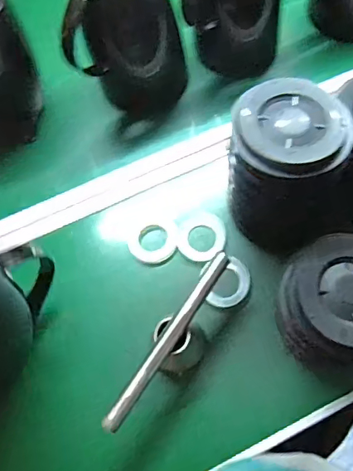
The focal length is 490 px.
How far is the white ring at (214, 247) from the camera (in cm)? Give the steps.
Edges: (202, 213), (202, 263)
Actual size ~ 6.1 cm
Apparent size = 263 - 213 = 50 px
Distance = focal length * actual size / apparent size = 490 * 6.1 / 50 = 59.8 cm
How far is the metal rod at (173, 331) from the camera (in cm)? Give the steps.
Edges: (226, 254), (106, 431)
Actual size ~ 21.7 cm
Apparent size = sqrt((226 - 106)**2 + (431 - 254)**2) = 214 px
Distance = focal length * actual size / apparent size = 490 * 21.7 / 214 = 49.7 cm
